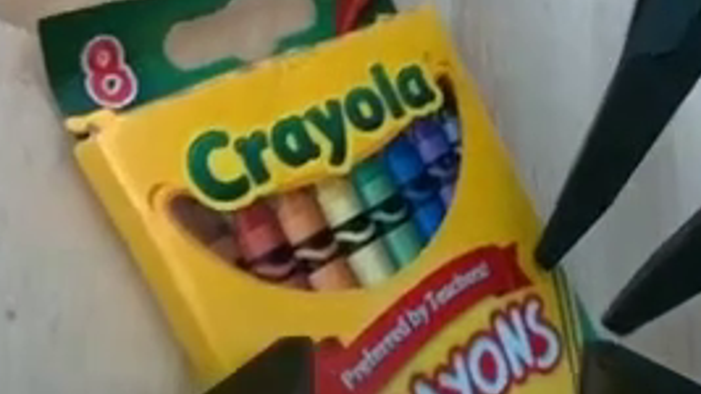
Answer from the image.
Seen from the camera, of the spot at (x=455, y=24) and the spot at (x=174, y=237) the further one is the spot at (x=455, y=24).
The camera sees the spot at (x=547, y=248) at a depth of 6.1 inches.
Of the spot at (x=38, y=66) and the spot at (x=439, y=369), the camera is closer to the spot at (x=38, y=66).
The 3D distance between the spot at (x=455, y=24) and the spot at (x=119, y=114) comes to 3.0 inches.
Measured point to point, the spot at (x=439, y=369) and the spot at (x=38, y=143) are 2.7 inches apart.
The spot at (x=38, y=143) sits 4.4 inches from the camera.
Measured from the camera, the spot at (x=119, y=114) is 4.7 inches away.
